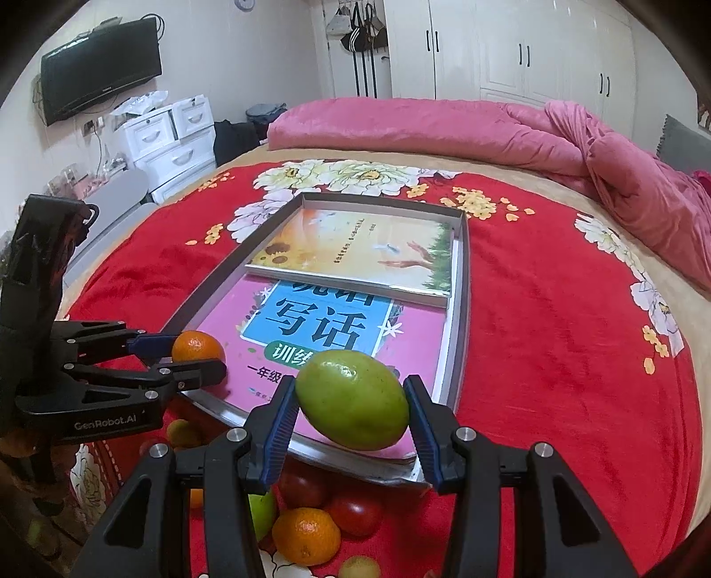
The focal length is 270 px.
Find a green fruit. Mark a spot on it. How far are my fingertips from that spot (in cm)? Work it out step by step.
Where the fingertips would meet: at (354, 386), depth ≈ 12.9 cm
Green fruit: at (351, 398), depth ≈ 9.6 cm
Ahead = object depth − fingertip depth = 9.6 − 12.9 = -3.3 cm
Right of the fingertips ≈ -0.1 cm
Down from the fingertips ≈ -0.5 cm
Total distance = √(ahead² + right² + down²) = √((-3.3)² + (-0.1)² + (-0.5)²) = 3.3 cm
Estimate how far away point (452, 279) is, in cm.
23.7
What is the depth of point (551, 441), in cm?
13.4
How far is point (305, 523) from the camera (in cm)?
11.2
